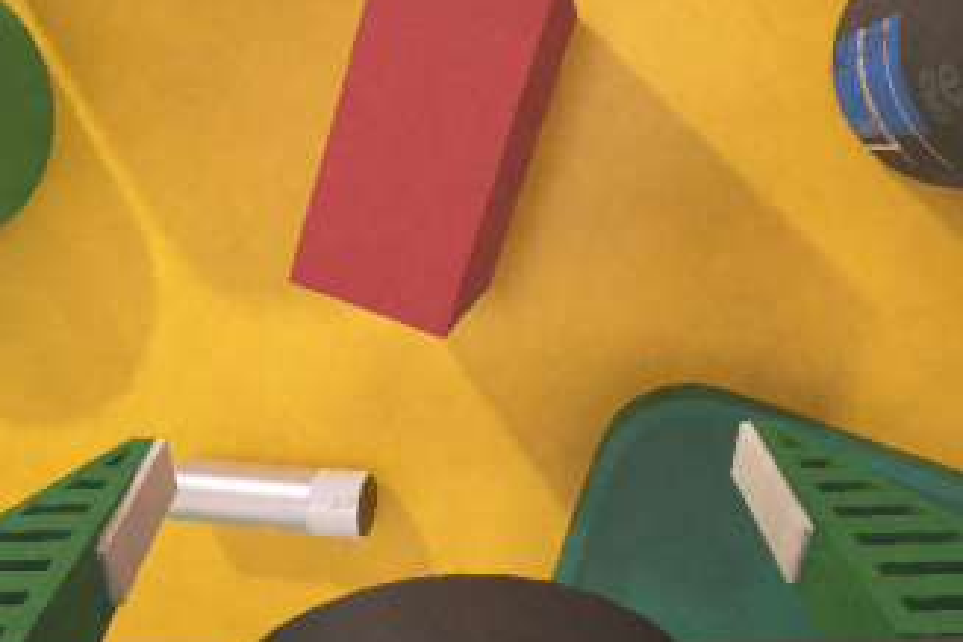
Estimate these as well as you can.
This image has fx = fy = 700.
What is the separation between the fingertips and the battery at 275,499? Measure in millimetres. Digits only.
129
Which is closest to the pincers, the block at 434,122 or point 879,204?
block at 434,122
